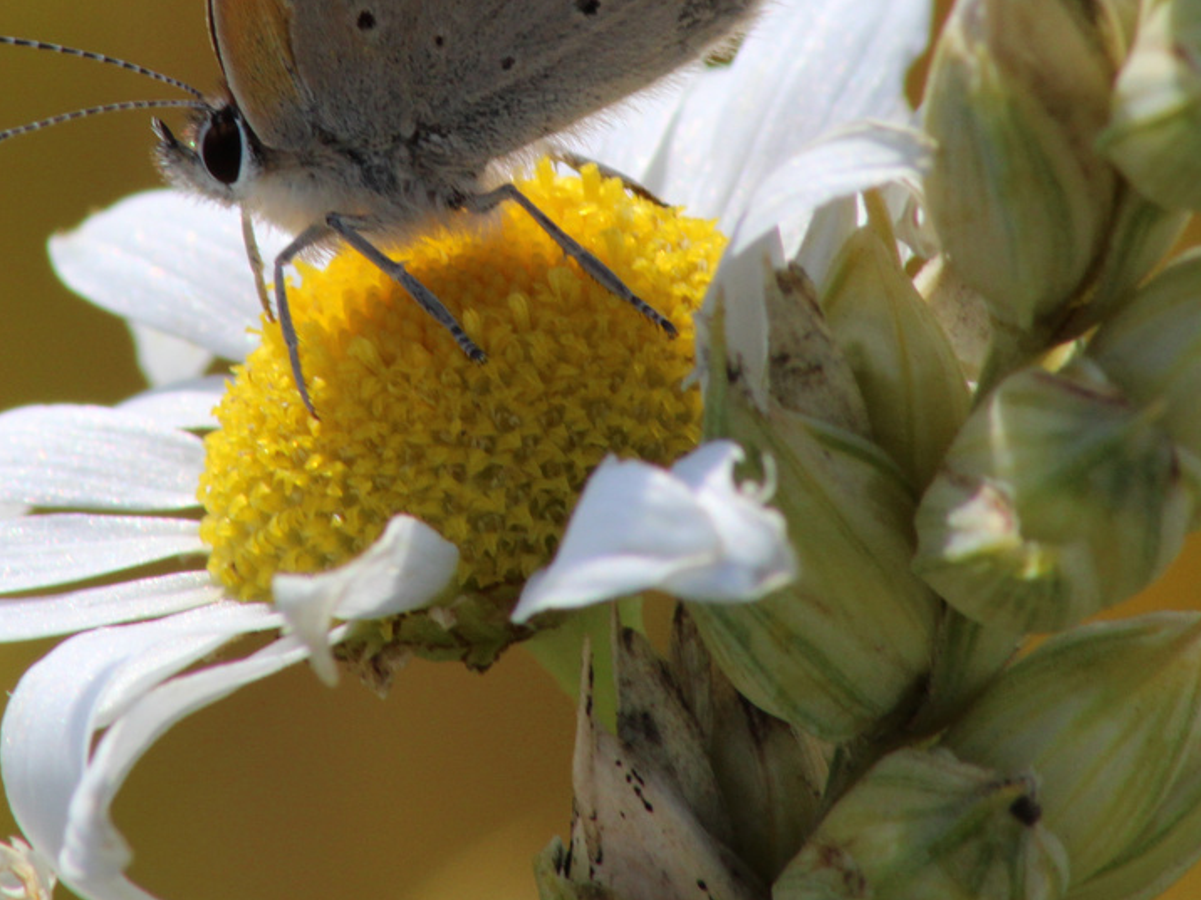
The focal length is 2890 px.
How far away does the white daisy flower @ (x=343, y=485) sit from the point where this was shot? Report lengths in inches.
Approx. 2.5 inches.
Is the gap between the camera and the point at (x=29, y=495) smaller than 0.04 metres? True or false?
False.
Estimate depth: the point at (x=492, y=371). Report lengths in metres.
Approx. 0.063 metres.
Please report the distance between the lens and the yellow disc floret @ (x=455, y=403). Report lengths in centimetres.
Approx. 6.3 centimetres.
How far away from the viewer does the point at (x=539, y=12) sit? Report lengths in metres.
Approx. 0.065 metres.
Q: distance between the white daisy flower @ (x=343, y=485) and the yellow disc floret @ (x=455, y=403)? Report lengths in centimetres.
Approx. 0.3 centimetres.
